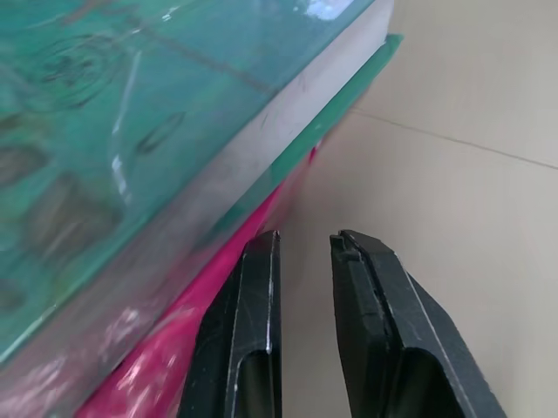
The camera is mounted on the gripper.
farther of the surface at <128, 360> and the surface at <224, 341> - the surface at <128, 360>
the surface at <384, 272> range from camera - 2.8 in
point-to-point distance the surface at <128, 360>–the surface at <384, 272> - 2.5 in
